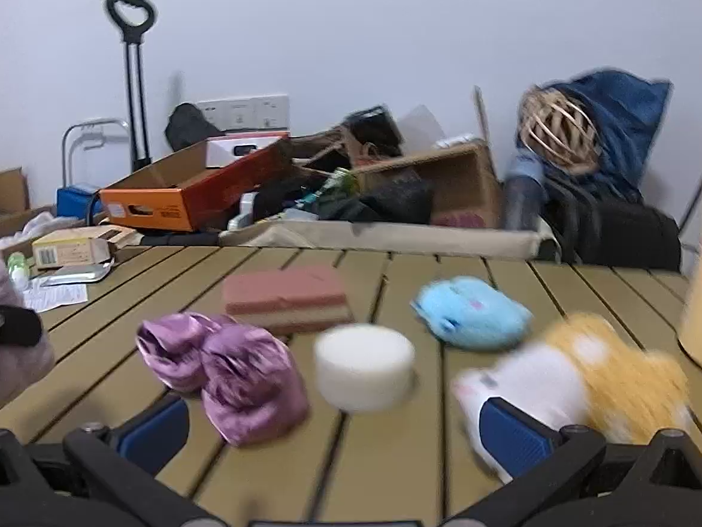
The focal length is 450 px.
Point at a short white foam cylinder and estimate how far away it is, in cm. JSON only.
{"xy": [366, 366], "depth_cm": 26.0}
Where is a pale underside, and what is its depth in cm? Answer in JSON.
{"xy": [286, 297], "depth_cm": 35.3}
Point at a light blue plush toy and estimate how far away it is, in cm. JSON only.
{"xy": [471, 313], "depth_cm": 32.6}
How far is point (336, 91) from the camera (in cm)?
105.2
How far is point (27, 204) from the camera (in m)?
1.291
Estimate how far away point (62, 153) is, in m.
1.203
